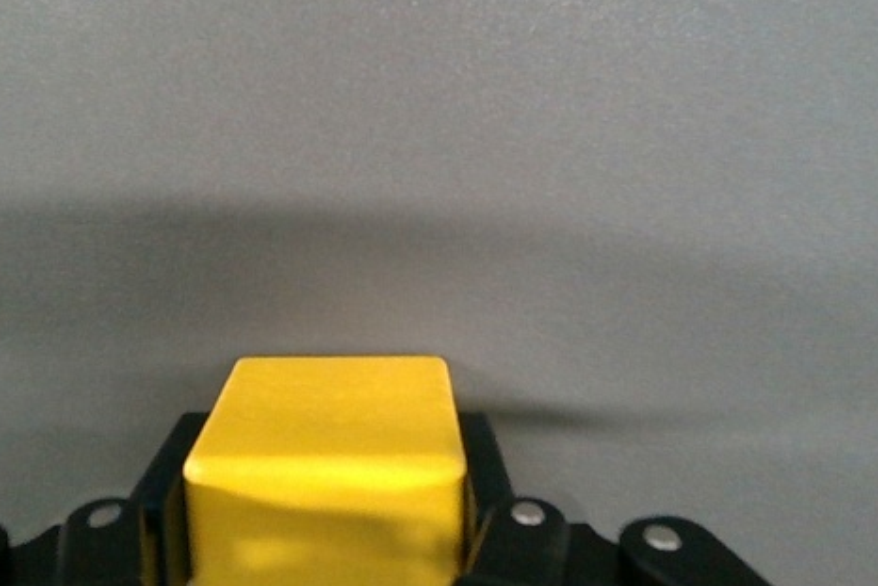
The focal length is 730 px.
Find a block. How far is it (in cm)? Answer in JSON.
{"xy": [325, 490], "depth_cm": 12.5}
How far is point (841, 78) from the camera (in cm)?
16.1
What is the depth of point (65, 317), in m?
0.17
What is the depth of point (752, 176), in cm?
16.5
